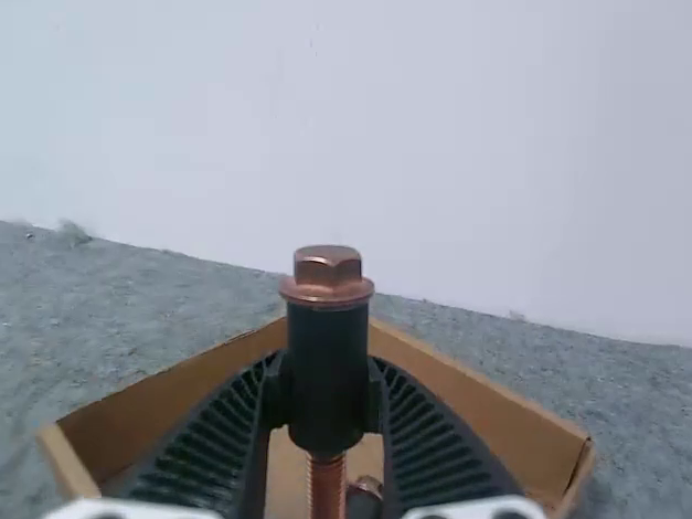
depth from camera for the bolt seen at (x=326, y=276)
11 cm

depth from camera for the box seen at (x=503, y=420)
23 cm

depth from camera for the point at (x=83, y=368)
30 cm

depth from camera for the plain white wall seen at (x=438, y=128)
35 cm

